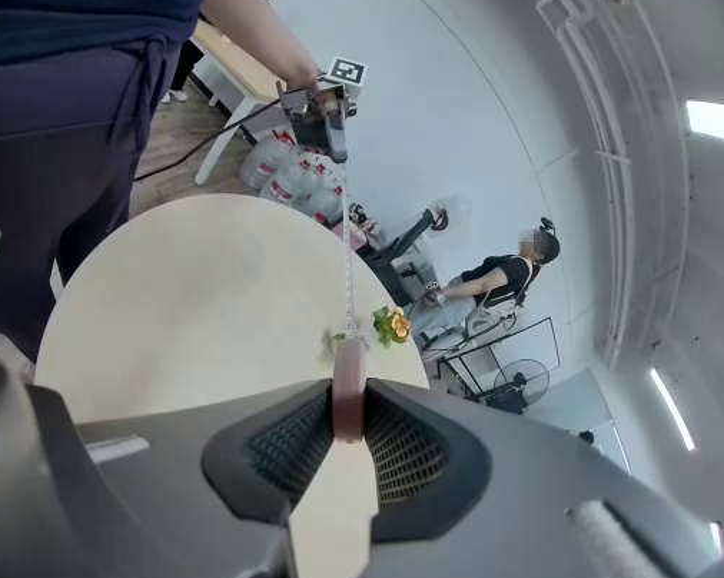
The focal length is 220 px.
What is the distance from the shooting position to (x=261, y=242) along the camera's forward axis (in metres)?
0.454

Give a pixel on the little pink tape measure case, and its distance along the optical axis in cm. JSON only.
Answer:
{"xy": [348, 392], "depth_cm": 9.5}

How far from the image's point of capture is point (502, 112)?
4.522 ft

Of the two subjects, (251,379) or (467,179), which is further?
(467,179)

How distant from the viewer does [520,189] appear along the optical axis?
5.707ft

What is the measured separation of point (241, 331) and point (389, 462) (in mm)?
325

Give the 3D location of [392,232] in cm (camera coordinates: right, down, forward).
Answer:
(31.1, -56.5, 210.6)

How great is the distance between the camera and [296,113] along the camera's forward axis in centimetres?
30.7

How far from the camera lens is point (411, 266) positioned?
6.804 feet

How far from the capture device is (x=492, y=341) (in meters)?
2.741

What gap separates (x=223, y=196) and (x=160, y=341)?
1.121 feet

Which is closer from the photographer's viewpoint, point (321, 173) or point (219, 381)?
point (219, 381)

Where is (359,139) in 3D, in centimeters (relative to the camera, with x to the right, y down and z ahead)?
(-1.2, -132.2, 166.2)

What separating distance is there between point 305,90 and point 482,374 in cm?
407.6

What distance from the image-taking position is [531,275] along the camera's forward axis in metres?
1.196

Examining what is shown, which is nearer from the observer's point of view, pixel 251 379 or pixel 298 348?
pixel 251 379

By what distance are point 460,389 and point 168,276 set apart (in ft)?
13.674

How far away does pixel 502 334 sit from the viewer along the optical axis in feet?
8.854
